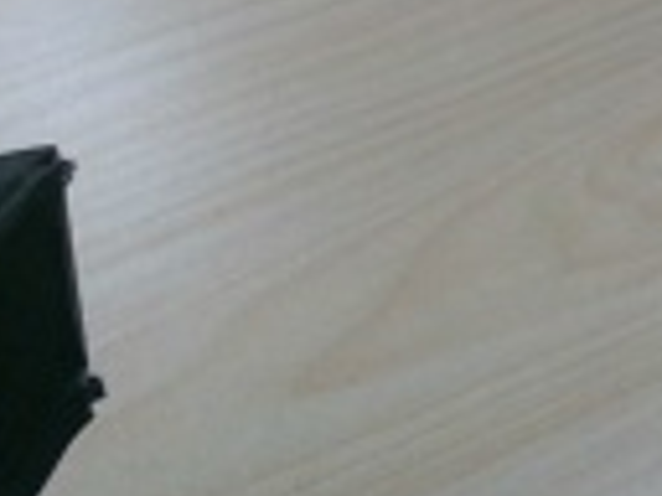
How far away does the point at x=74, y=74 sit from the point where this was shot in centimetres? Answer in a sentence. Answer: The depth is 28.6cm.
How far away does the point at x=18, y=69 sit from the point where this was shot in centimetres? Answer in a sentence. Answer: The depth is 29.2cm.
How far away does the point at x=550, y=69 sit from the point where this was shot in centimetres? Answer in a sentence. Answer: The depth is 26.2cm.
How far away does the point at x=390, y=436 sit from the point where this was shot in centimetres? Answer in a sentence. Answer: The depth is 19.6cm.
